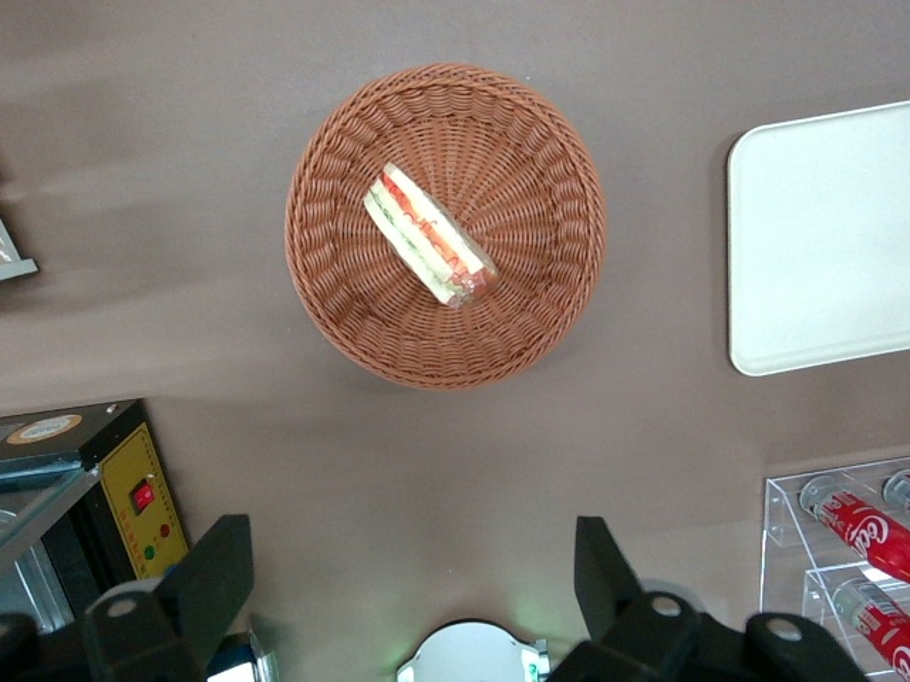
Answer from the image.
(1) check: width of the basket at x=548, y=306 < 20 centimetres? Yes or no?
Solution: No.
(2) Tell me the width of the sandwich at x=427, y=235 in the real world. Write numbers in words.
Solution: Five centimetres.
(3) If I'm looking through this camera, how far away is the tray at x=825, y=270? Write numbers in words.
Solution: Fifty-nine centimetres.
